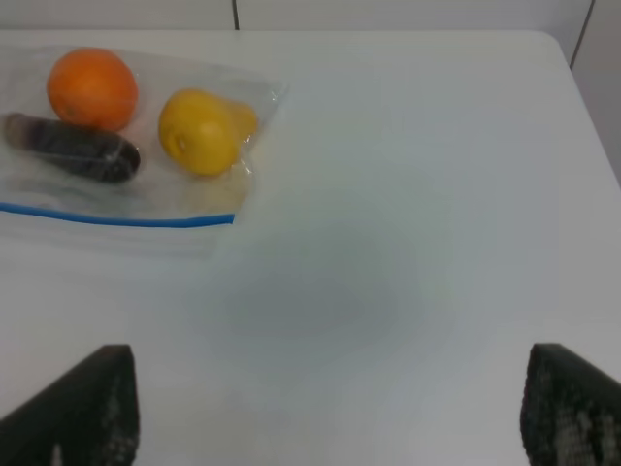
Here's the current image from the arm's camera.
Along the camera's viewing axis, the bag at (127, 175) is 52.2 centimeters out.
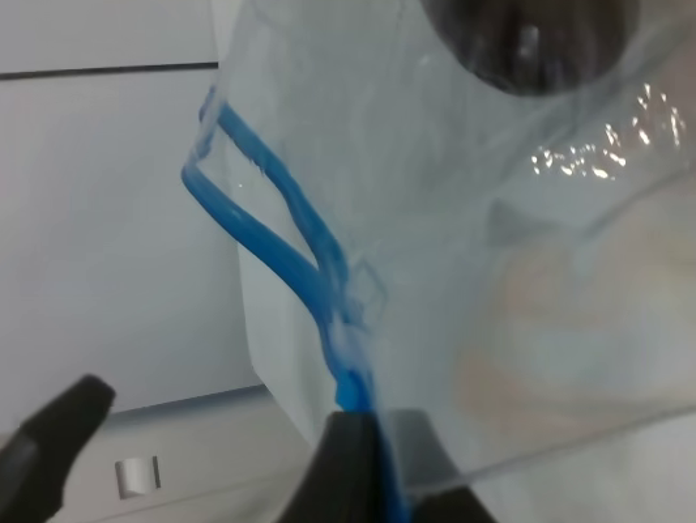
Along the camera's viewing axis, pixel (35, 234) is 78.9 centimeters out.
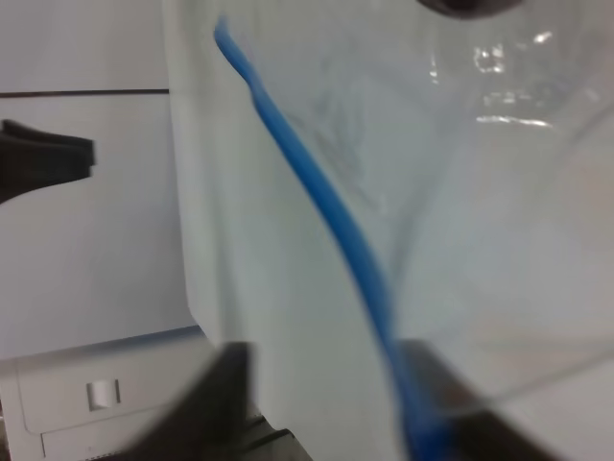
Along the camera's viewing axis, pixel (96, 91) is 75.9 centimeters out.
